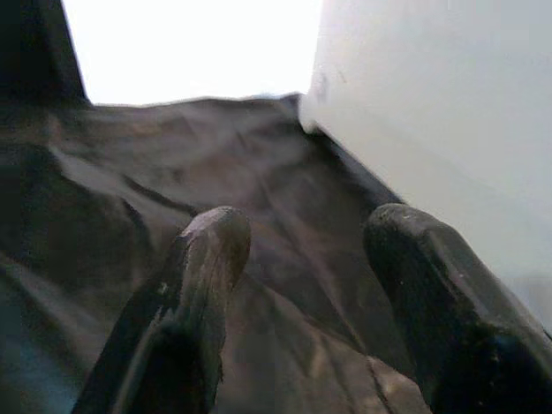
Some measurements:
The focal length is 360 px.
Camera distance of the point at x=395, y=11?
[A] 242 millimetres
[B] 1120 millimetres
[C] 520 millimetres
[A]
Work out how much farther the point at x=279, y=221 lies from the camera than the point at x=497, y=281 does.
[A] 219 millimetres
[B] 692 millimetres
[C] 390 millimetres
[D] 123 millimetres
[A]
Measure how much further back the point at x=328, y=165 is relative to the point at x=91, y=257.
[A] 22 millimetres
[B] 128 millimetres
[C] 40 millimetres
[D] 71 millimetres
[B]
